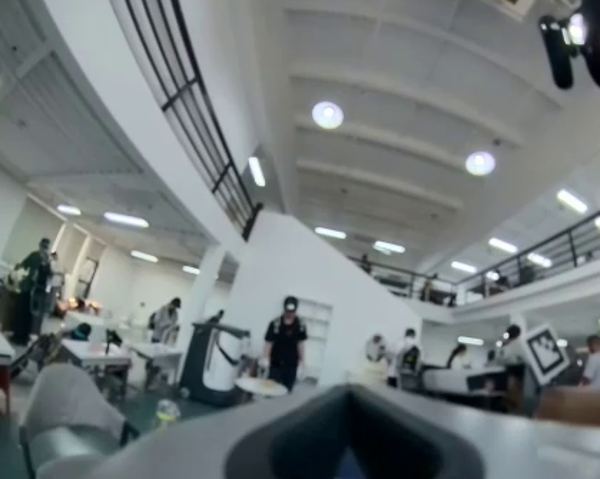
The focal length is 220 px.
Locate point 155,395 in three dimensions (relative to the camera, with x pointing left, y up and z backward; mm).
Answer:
(1932, -1833, -2121)

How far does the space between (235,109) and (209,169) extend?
1.204m

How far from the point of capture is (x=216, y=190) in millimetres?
3431

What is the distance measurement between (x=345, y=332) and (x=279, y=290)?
1441 millimetres

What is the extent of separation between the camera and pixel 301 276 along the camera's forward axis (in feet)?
13.377

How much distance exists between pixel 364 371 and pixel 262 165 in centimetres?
558.0

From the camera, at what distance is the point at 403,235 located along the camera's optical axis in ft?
25.654

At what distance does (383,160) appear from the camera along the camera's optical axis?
5.568m

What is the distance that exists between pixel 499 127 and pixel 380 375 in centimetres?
578.9

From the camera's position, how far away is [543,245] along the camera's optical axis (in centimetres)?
260.0

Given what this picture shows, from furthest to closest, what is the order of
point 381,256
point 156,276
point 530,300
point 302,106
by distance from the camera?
point 381,256 → point 156,276 → point 302,106 → point 530,300

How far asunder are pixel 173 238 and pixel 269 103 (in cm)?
319.6

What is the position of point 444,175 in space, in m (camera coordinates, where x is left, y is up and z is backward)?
(-3.843, 1.927, -5.091)

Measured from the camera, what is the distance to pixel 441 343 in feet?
17.825

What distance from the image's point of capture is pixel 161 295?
19.836ft

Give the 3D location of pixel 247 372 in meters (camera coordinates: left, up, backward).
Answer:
(0.889, -1.996, -2.949)

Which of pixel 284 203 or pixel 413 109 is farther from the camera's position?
pixel 284 203

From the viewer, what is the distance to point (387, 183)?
234.75 inches

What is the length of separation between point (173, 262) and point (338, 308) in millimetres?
5410

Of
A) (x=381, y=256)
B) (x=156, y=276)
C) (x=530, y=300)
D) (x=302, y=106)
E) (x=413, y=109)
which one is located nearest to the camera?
(x=530, y=300)

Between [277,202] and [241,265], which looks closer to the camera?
[241,265]

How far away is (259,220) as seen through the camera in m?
4.767

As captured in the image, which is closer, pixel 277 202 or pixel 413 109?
pixel 413 109
